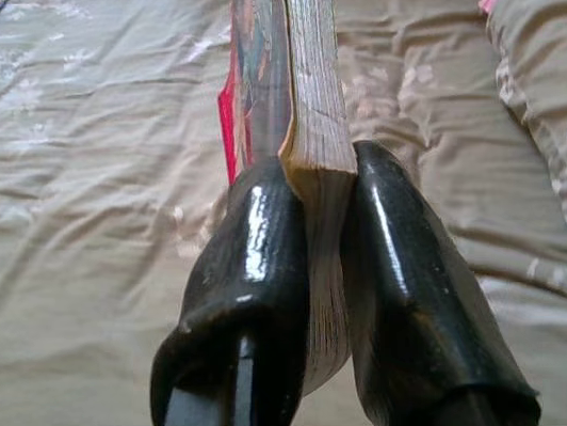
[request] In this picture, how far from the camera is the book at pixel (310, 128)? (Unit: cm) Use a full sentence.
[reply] The distance between the lens and the book at pixel (310, 128) is 7.5 cm.
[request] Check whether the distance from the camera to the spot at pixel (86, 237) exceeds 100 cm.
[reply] No.
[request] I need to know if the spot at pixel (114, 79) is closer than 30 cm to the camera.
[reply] No.
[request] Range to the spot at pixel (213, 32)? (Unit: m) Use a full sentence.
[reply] From where the picture was taken, the spot at pixel (213, 32) is about 0.663 m away.
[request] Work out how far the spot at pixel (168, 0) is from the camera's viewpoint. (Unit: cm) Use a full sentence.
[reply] From where the picture was taken, the spot at pixel (168, 0) is about 74.4 cm away.
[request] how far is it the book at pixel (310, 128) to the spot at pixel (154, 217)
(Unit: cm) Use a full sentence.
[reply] The estimated distance from the spot at pixel (154, 217) to the book at pixel (310, 128) is 39.0 cm.
